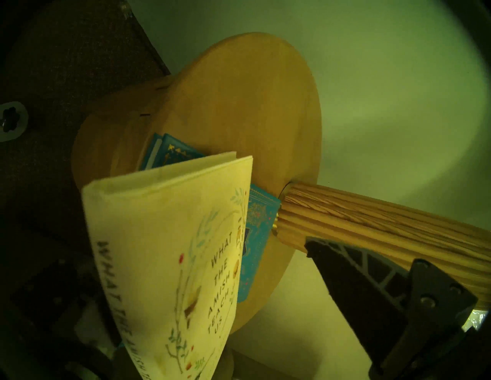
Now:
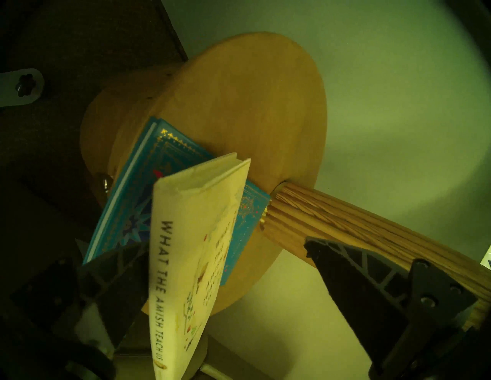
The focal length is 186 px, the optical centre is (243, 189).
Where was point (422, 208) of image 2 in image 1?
[425, 188]
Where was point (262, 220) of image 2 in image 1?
[275, 225]
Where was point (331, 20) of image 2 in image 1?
[312, 15]
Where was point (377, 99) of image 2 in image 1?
[367, 87]
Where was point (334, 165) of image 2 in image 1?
[332, 159]
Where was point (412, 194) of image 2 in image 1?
[414, 176]
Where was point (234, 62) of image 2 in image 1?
[230, 66]
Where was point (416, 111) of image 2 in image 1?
[407, 93]
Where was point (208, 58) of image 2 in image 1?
[204, 64]
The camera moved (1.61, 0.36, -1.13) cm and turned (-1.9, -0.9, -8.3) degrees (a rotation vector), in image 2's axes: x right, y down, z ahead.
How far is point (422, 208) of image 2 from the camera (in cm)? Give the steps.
Same point in image 1: (425, 188)
Lens distortion: too large to triangulate
Depth by eye ≈ 52.0 cm
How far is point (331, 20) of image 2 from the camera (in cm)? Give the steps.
Same point in image 1: (312, 15)
Lens distortion: too large to triangulate
Depth by eye ≈ 31.9 cm
